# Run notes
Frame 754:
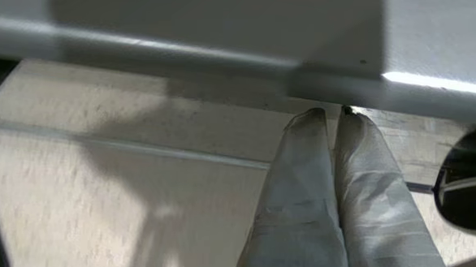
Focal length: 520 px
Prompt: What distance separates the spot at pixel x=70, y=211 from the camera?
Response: 39.3 centimeters.

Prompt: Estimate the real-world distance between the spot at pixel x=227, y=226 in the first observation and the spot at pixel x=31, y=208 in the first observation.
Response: 14.7 centimeters.

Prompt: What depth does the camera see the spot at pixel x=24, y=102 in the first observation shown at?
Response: 40.2 centimeters.

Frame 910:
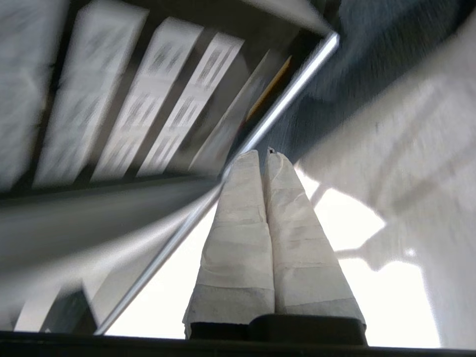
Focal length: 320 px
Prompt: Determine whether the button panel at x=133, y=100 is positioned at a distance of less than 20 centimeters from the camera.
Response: Yep.

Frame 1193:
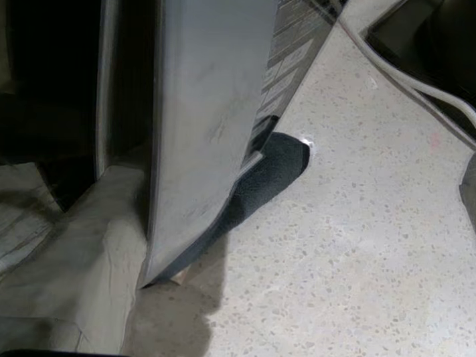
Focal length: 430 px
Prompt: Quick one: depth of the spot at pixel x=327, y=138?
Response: 35.1 centimeters.

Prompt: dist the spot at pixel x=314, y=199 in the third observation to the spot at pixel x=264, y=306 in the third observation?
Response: 8.9 centimeters.

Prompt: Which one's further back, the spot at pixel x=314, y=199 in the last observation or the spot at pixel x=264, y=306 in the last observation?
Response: The spot at pixel x=314, y=199 in the last observation.

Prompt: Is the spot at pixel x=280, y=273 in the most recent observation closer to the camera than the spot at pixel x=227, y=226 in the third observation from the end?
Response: Yep.

